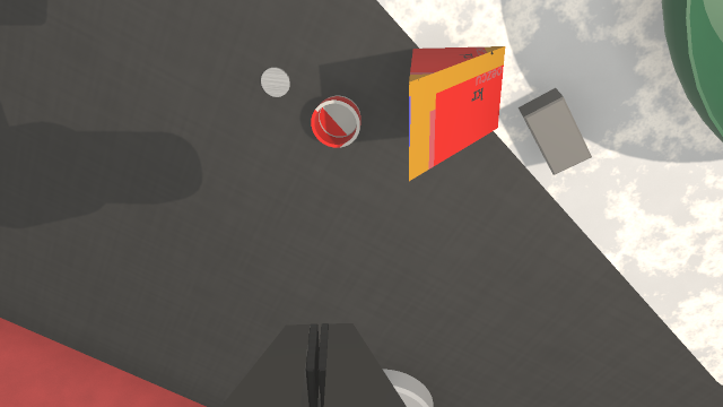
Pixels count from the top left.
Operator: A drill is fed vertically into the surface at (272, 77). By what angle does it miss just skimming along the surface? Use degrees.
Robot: Approx. 90 deg.
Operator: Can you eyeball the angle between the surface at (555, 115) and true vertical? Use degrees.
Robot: Approx. 90 deg.
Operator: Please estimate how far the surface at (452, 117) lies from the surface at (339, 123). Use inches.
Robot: Approx. 4in.
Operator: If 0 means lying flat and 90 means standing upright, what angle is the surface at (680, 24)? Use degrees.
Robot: Approx. 89 deg.
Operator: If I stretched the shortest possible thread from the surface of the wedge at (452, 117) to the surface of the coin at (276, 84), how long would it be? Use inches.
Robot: Approx. 3in.
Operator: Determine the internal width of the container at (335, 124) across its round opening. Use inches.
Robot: Approx. 1in.
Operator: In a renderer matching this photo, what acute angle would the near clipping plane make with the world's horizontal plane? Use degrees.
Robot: Approx. 30 deg.
